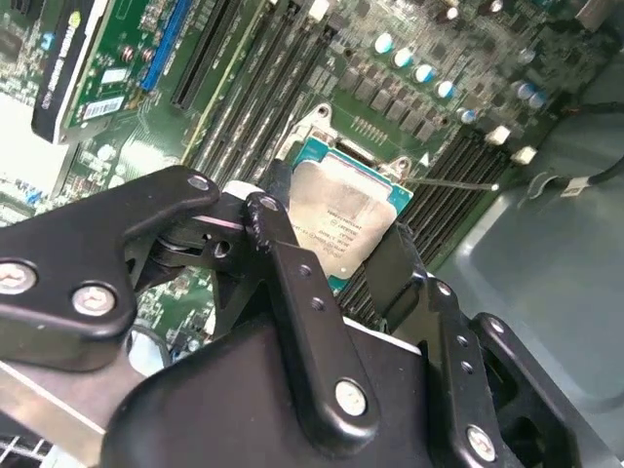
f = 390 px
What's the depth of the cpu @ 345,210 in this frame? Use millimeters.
143 millimeters.
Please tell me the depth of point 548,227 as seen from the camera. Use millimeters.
199 millimeters.
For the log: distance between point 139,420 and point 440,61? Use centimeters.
21.7 centimeters.
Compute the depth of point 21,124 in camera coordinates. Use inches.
8.0 inches.
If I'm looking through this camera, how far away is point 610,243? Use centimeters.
16.5 centimeters.
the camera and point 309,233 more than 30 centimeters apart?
No.
